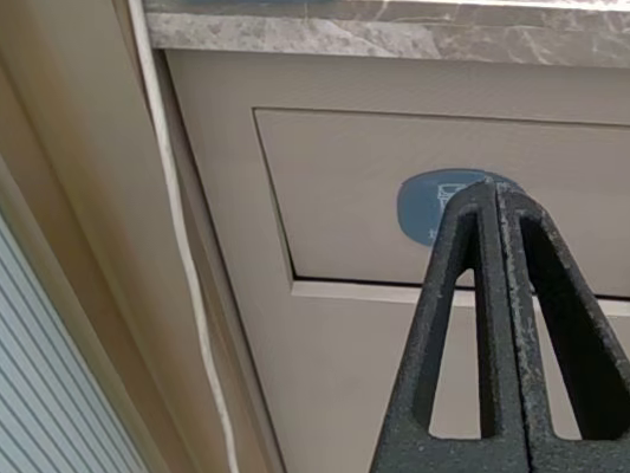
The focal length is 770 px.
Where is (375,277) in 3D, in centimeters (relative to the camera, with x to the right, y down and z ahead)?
(5.3, 3.5, 66.1)

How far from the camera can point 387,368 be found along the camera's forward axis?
0.742 metres

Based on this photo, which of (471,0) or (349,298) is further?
(349,298)

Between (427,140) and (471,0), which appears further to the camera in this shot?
(427,140)

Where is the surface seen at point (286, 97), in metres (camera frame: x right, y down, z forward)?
(-0.017, -0.090, 0.508)

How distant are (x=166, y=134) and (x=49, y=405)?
0.227m

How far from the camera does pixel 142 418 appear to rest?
2.228ft

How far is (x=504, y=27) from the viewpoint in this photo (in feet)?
1.310

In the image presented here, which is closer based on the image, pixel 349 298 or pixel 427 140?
pixel 427 140

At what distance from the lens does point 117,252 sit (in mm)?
577

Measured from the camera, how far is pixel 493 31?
0.402 meters

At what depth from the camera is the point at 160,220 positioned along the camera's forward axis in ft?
1.799

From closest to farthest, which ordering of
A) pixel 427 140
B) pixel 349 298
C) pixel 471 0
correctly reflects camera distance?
pixel 471 0
pixel 427 140
pixel 349 298

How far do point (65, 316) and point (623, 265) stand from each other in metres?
0.423

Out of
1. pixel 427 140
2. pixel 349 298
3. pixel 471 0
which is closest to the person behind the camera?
pixel 471 0

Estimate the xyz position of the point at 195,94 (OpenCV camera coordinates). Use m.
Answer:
(-0.076, -0.093, 0.519)

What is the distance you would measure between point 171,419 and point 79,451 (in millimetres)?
139

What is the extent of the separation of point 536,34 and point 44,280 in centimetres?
35.5

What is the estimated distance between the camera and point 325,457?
0.903 m

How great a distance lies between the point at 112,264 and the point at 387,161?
213mm

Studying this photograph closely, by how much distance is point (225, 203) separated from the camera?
1.954 feet

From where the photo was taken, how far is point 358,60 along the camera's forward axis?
47.4 cm

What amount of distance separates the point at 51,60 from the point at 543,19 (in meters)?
0.271
